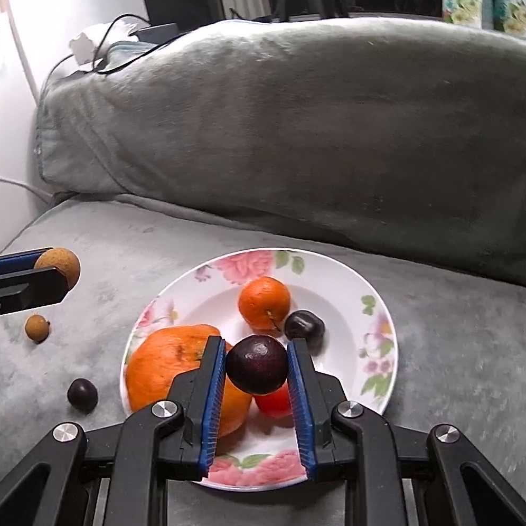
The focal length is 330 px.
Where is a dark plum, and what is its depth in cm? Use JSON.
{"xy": [257, 361], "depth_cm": 11.1}
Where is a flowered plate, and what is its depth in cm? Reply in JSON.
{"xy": [257, 459], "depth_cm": 15.3}
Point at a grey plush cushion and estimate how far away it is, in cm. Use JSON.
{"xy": [489, 154], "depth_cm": 17.4}
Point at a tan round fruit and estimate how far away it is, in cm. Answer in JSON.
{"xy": [60, 259], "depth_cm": 14.6}
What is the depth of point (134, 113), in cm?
30.9
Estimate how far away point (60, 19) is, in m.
0.386
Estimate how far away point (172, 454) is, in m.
0.066
